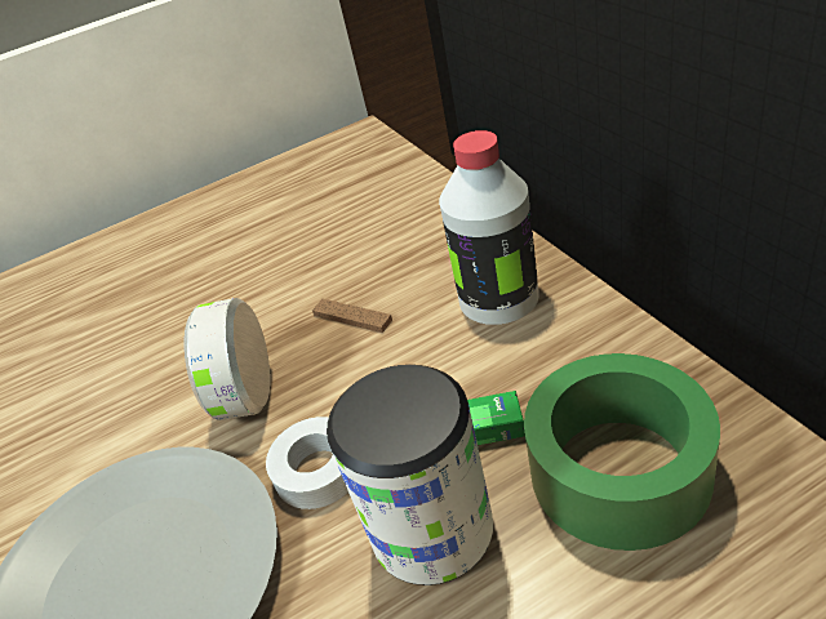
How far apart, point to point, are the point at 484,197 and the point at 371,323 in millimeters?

approx. 148 mm

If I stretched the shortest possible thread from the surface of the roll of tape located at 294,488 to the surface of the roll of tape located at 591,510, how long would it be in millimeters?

approx. 112 mm

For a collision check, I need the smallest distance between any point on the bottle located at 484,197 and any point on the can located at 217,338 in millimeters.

approx. 154 mm

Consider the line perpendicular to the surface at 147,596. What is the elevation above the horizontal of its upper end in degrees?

approx. 90 deg

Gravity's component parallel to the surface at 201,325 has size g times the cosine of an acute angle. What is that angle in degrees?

approx. 79 deg

